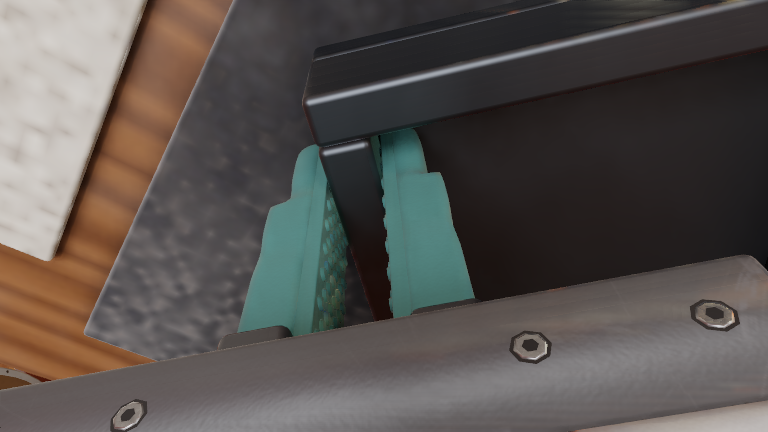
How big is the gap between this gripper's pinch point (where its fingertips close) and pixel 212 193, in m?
0.054

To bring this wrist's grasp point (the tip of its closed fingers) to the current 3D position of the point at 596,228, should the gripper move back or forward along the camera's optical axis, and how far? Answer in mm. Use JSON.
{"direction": "forward", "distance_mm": 18}

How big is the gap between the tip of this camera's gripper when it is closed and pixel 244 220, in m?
0.051

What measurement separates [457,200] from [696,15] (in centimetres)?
7.9

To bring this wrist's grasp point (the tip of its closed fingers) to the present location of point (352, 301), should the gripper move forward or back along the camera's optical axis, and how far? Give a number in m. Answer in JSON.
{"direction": "forward", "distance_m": 0.046}

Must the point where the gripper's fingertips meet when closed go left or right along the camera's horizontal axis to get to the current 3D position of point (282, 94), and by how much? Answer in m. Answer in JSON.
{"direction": "left", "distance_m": 0.024}

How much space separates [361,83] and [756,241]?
155mm

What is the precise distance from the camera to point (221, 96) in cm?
15.0

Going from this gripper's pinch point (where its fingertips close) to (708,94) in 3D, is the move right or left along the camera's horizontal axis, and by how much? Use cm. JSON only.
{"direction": "right", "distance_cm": 9.9}

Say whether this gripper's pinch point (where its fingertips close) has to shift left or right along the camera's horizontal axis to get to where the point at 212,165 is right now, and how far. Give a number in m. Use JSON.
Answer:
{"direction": "left", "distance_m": 0.049}

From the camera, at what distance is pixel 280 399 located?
0.061 metres

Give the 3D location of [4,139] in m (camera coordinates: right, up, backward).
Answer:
(-0.119, 0.024, -0.159)

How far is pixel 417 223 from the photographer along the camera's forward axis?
104mm

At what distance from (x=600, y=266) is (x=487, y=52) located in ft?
0.342

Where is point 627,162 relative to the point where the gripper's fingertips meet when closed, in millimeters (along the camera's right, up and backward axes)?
(81, 1, -4)

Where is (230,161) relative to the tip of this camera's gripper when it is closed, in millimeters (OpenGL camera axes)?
(-43, 2, -10)

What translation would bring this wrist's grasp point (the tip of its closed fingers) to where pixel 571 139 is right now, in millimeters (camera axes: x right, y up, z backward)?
(62, 7, 1)

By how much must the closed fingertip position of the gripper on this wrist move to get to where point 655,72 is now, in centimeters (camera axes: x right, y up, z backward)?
(6.6, 1.6, 4.1)

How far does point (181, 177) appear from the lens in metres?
0.165

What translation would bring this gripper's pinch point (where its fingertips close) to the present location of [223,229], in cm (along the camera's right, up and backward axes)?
(-5.0, -2.0, -2.5)
